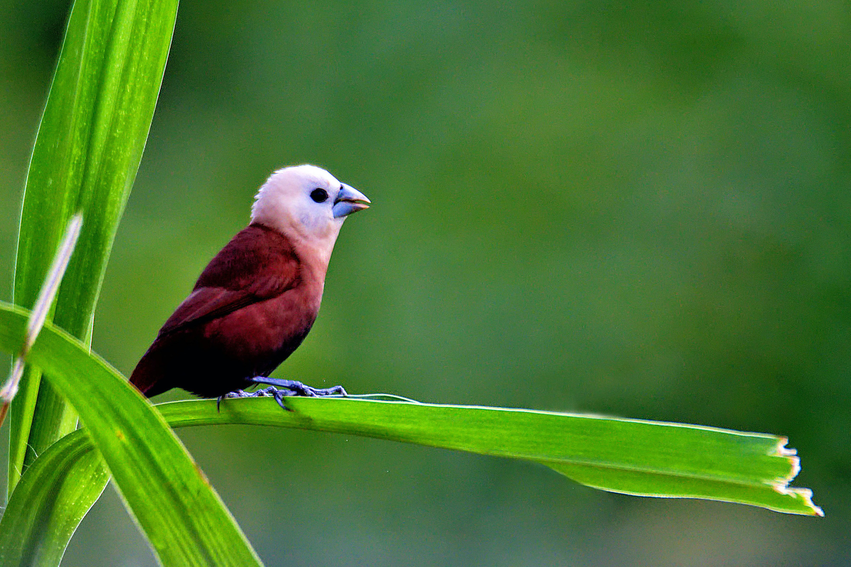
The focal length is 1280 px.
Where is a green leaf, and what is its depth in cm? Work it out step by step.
Pixel: (549, 443)
Opposite edges: (161, 408), (810, 494)
Apparent size = sqrt((810 - 161)^2 + (494 - 408)^2) = 655 px
Real size ≈ 17.4 cm
Distance = focal length * real size / apparent size = 1280 * 17.4 / 655 = 34.0 cm
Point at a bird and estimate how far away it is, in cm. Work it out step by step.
Pixel: (254, 295)
Opposite edges: (188, 390), (334, 178)
Apparent size = sqrt((334 - 188)^2 + (390 - 178)^2) = 257 px
Real size ≈ 8.7 cm
Distance = focal length * real size / apparent size = 1280 * 8.7 / 257 = 43.3 cm
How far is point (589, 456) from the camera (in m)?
0.34
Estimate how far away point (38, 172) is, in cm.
38.1
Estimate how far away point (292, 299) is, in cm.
43.3
